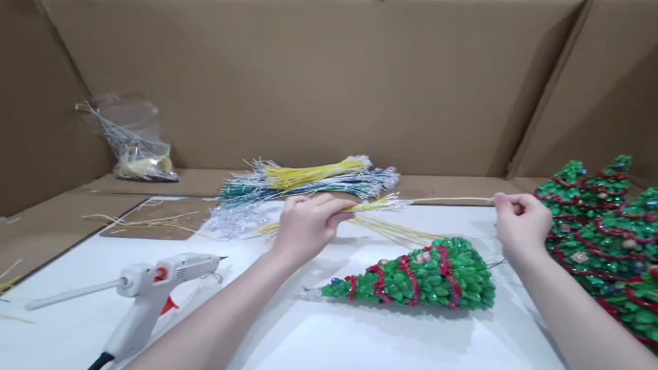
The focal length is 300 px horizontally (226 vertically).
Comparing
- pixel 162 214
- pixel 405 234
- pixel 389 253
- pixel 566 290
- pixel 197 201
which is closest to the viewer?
pixel 566 290

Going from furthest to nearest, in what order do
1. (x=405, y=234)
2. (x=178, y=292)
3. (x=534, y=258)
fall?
(x=405, y=234), (x=178, y=292), (x=534, y=258)

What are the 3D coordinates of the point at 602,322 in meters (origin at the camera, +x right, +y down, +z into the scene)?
(0.229, 0.153, 0.234)

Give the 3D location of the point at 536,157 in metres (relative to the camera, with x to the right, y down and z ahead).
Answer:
(0.475, -0.084, 0.672)

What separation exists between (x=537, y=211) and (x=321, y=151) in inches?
18.09

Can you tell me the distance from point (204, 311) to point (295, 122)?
520 mm

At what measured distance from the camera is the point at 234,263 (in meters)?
0.407

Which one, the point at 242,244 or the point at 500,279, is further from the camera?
the point at 242,244

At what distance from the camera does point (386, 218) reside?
515 millimetres

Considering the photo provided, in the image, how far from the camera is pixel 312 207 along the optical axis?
338 millimetres

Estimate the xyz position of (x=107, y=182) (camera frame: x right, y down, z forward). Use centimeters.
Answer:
(-48.6, -0.6, 66.8)

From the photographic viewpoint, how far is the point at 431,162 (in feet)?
2.277

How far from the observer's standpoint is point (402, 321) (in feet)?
1.001

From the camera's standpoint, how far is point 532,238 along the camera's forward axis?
319 mm

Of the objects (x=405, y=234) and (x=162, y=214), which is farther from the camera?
(x=162, y=214)

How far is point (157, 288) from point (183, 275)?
0.088 ft

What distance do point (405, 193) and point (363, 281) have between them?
0.347 m

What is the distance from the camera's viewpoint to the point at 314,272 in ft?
1.255

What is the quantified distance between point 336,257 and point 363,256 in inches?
1.51

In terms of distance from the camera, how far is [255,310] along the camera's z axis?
272mm

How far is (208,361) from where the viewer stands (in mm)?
228

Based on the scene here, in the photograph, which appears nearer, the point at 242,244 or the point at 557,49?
the point at 242,244

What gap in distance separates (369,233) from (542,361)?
0.909ft
